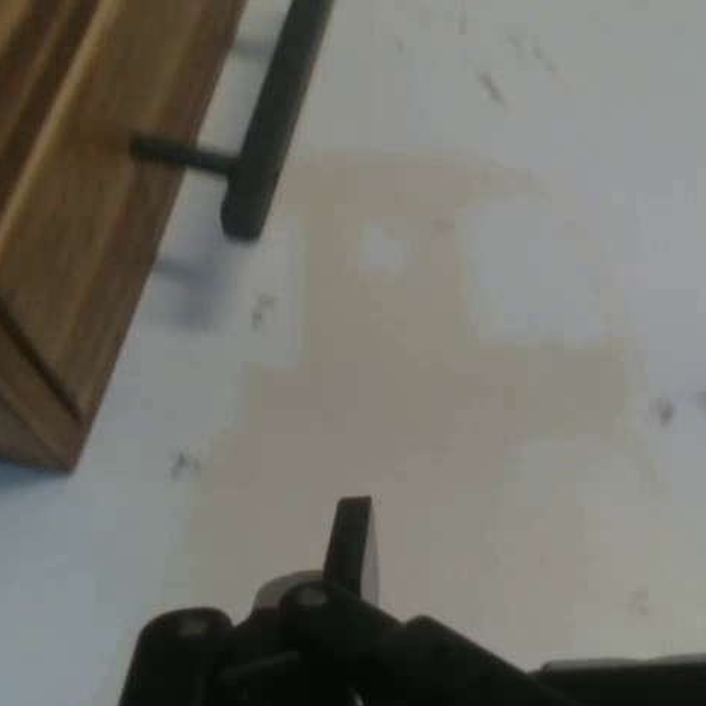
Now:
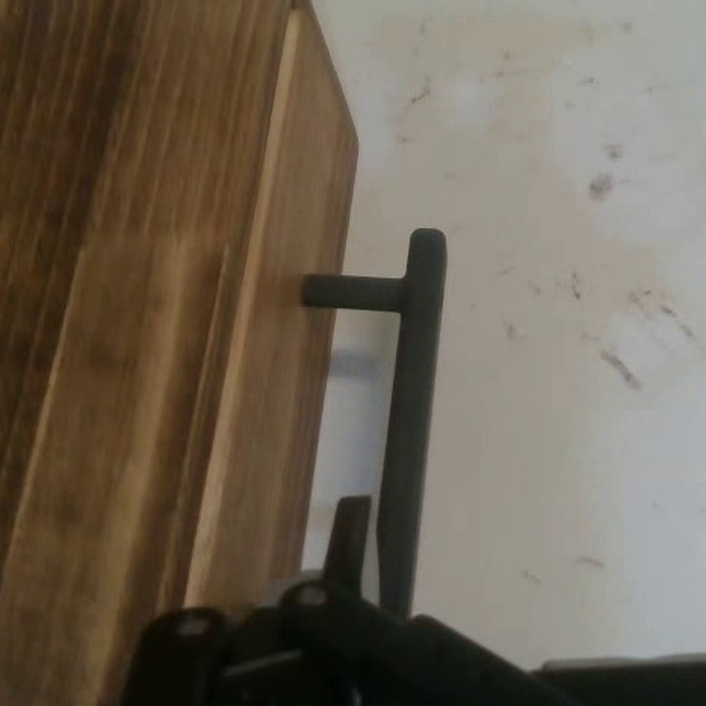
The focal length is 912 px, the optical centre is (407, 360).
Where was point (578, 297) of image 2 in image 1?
[465, 38]
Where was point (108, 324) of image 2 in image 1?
out of view
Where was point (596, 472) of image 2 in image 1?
[459, 165]
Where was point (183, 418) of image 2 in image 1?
out of view
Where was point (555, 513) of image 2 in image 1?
[419, 190]
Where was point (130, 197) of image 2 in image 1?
out of view
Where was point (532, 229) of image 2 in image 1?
out of view
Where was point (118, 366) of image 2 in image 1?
out of view
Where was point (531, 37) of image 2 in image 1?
out of view
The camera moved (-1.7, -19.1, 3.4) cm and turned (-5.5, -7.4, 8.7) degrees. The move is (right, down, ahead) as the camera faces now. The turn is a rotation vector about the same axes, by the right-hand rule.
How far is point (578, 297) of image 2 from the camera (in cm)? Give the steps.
In image 1: (465, 38)
Lens distortion: small
Without the rotation = (465, 38) rotated by (5.5, 7.4, -8.7) degrees = (530, -84)
Parallax in y = -84 − 297 = -381 px
Pixels from centre = -84 − 360 = -444 px
Depth = (focal length × move down − pixels from centre × move ahead) ÷ parallax = (912 × (-19.1) − (-444) × 3.4) ÷ (-381) = (-17419.2 − (-1509.6)) ÷ (-381) = -15909.6 ÷ (-381) = 41.8 cm
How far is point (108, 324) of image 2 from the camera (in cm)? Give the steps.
In image 1: out of view, so can't triangulate
Depth by eye ≈ 28.9 cm
